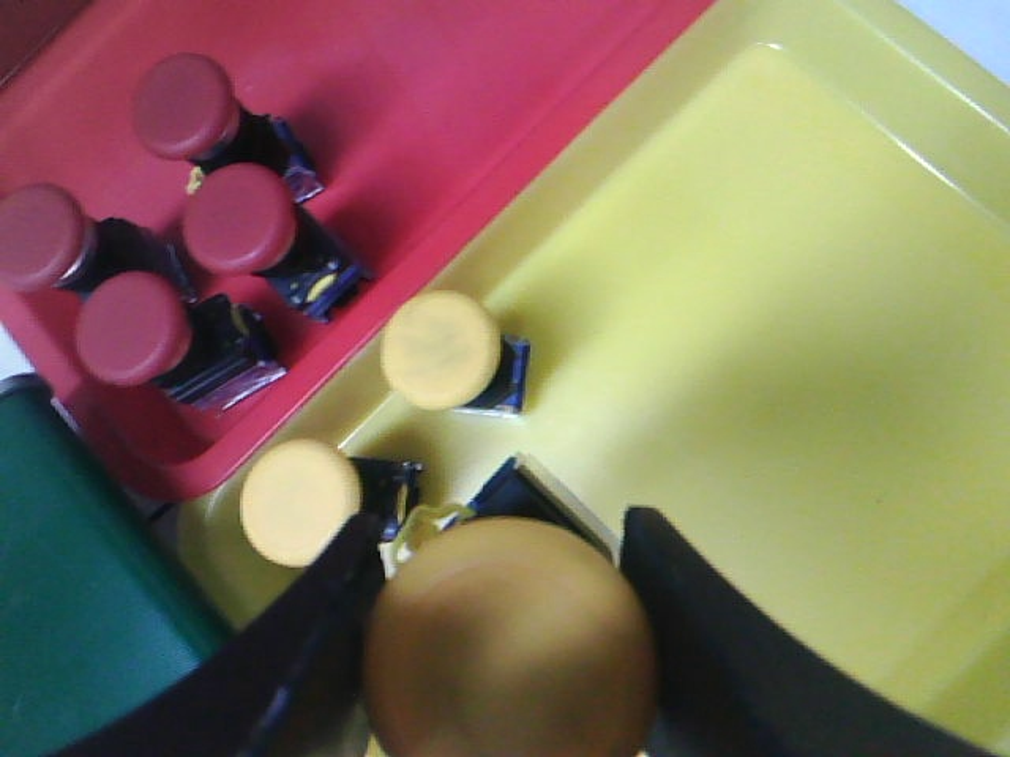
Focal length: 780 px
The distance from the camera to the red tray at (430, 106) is 34.2 cm.
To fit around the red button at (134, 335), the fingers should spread 3.8 cm.
